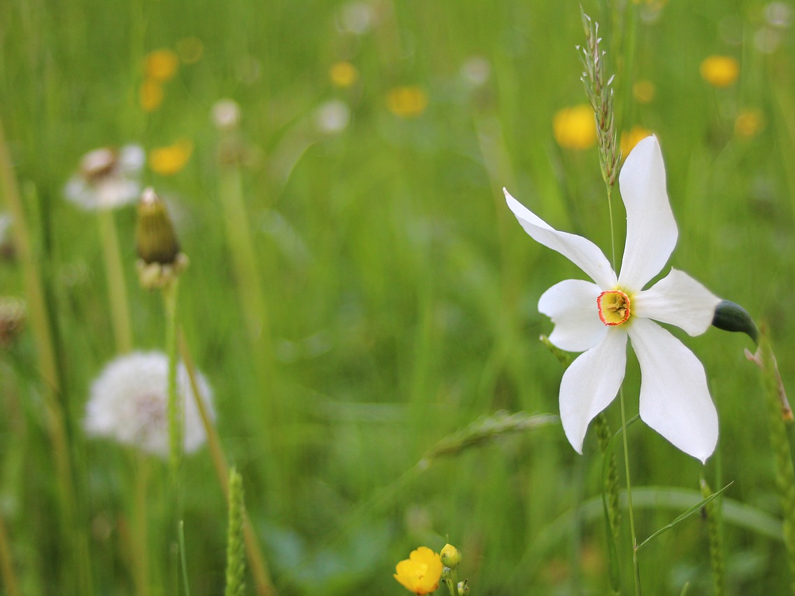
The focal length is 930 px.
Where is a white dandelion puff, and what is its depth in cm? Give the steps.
Pixel: (144, 404)
Edge pixels: (90, 395), (213, 415)
Span in the image = sqrt((213 - 90)**2 + (415 - 395)**2) = 125 px
Physical span ~ 4.2 cm
Distance from the camera = focal length * physical span / span in the image = 930 * 4.2 / 125 = 31.2 cm
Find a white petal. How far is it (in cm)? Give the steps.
Pixel: (645, 216)
Edge pixels: (642, 287), (647, 137)
Span in the image = sqrt((647 - 642)**2 + (287 - 137)**2) = 150 px
Physical span ~ 2.9 cm
Distance from the camera = focal length * physical span / span in the image = 930 * 2.9 / 150 = 18.0 cm
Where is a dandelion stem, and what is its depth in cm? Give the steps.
Pixel: (173, 374)
Edge pixels: (171, 281), (175, 481)
Span in the image = sqrt((175 - 171)**2 + (481 - 281)**2) = 200 px
Physical span ~ 4.6 cm
Distance from the camera = focal length * physical span / span in the image = 930 * 4.6 / 200 = 21.4 cm
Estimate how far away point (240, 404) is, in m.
0.422
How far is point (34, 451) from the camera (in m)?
0.326
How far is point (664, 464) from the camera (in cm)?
31.8
